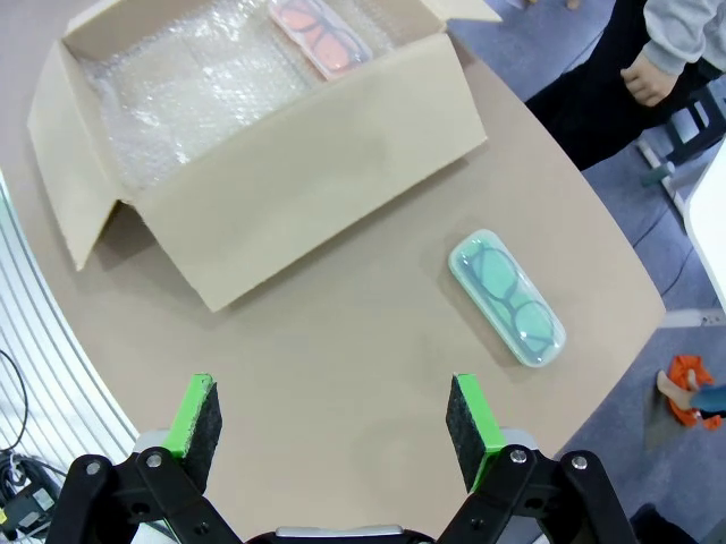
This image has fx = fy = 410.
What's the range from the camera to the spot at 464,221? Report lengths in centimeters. 44.0 centimeters
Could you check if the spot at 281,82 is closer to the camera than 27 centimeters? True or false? false
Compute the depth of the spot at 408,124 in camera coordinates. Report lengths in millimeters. 381 millimeters
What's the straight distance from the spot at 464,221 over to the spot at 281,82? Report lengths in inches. 10.3 inches
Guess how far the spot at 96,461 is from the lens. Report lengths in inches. 3.1 inches
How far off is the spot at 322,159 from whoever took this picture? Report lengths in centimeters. 35.9 centimeters
